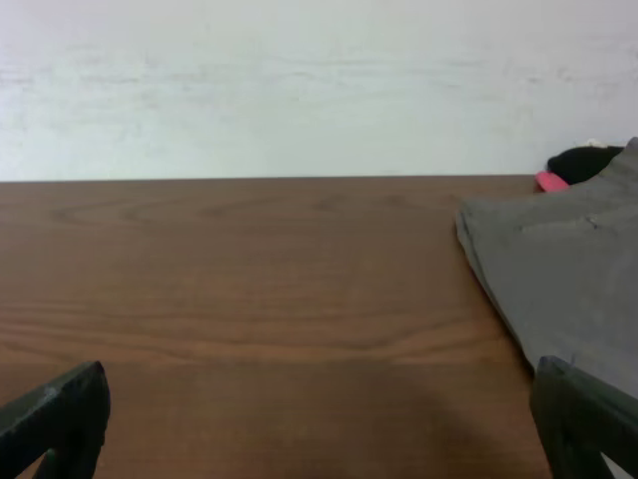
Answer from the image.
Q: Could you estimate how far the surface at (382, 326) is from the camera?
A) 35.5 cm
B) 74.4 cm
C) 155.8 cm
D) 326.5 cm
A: A
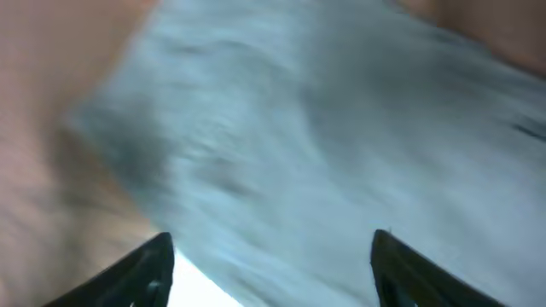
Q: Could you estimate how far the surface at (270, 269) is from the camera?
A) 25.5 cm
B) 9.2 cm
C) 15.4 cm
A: A
